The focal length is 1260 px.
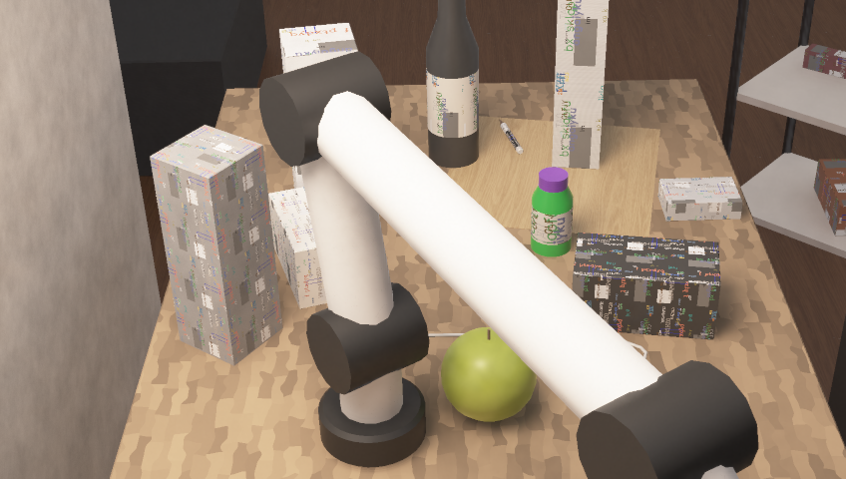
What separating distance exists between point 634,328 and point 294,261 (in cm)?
33.2

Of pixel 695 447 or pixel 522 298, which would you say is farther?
pixel 522 298

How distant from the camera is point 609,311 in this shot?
3.910 feet

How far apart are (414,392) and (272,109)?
0.287m

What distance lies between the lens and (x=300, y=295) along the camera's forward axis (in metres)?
1.239

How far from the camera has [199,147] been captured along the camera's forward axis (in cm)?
110.8

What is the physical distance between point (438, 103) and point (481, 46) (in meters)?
2.046

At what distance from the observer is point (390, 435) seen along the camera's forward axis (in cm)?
104.1

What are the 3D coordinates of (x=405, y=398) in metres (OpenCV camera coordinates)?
(-0.015, 0.136, 1.077)

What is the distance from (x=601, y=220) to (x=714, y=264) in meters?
0.211

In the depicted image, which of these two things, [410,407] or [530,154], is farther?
[530,154]

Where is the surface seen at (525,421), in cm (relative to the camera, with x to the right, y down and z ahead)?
(8.9, 15.9, 110.1)

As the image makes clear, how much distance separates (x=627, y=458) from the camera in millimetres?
691

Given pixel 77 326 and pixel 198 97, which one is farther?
pixel 198 97

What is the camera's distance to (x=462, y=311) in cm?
123.8

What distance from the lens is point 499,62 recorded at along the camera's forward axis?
11.000ft

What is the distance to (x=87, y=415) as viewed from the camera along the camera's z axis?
147.9 centimetres

